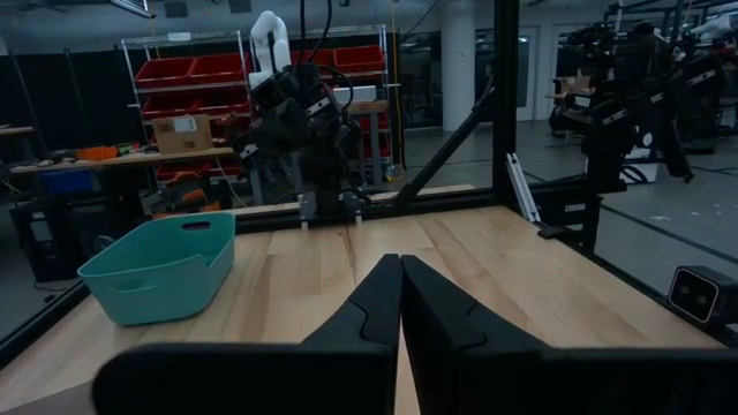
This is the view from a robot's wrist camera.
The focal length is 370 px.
Does the point at column 32, row 21 fall at a range of less than 590 centimetres from the camera?
Answer: yep
Quick sanity check: the point at column 426, row 389 more than 6 centimetres out from the camera?
Answer: yep
So how much further back is the point at column 191, row 59 than the point at column 441, row 285, then? Don't use digits.
Answer: three hundred sixty-three centimetres
Is the point at column 358, row 103 more distant from the camera than 400 centimetres?
Answer: nope
Compute the depth of the point at column 212, row 143 in camera coordinates. Don't use digits.
Answer: two hundred seventy-nine centimetres
What is the depth value of the point at column 337, row 136? Don't use digits.
Answer: sixty-eight centimetres
